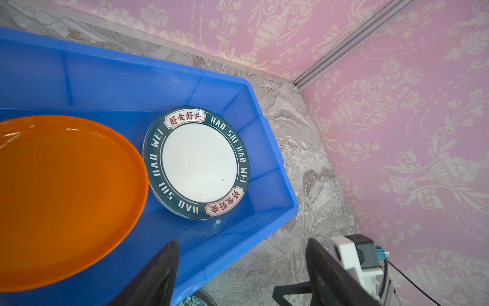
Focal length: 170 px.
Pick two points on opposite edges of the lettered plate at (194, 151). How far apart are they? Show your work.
Real size ≈ 17.6 cm
Opposite edges: (184, 106), (209, 219)
Size in the image = sqrt((209 - 184)^2 + (219 - 106)^2) = 116 px
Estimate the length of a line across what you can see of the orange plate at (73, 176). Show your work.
Real size ≈ 14.7 cm
Opposite edges: (74, 117), (74, 274)
Size in the image = 274 - 117 = 157 px
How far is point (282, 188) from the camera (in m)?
0.29
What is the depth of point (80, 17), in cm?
28.4
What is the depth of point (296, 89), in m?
0.71
